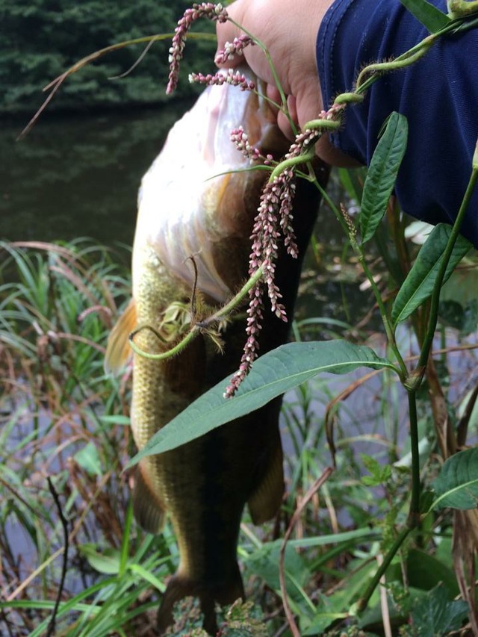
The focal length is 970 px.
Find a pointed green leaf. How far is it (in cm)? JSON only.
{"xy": [261, 387], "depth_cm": 42.9}
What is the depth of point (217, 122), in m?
0.611
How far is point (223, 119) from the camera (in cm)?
60.9
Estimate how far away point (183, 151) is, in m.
0.626
